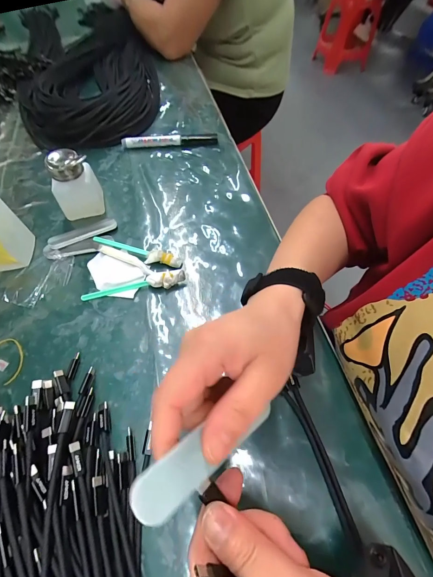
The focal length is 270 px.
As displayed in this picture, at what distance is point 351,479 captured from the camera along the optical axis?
0.770ft

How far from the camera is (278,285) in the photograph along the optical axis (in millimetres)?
206

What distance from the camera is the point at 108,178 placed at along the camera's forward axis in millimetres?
433

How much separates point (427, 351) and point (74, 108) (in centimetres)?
63.3

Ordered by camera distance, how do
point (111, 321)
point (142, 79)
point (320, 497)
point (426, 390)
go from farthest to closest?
point (142, 79) → point (111, 321) → point (320, 497) → point (426, 390)

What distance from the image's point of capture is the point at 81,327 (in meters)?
0.30

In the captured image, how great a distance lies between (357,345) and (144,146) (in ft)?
1.48

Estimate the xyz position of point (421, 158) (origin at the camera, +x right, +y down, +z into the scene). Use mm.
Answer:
(154, -97, 207)

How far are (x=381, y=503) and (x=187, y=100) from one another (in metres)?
0.69

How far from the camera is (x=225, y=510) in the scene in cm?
13.2

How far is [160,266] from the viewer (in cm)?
34.2

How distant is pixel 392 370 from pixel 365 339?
0.107 ft

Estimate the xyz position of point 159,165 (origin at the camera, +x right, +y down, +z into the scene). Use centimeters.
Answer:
(-9.5, -20.4, 45.8)

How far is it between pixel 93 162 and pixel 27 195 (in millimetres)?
116

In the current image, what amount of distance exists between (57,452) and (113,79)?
0.67m

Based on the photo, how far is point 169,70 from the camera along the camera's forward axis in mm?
652

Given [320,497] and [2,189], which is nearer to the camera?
[320,497]

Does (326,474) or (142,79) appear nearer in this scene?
(326,474)

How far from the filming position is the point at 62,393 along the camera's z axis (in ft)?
0.83

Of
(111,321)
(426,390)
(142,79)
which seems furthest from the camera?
(142,79)

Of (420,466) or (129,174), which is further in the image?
(129,174)

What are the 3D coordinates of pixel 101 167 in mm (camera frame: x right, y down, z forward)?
(-190, -199, 451)

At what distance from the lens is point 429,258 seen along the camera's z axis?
0.639 feet
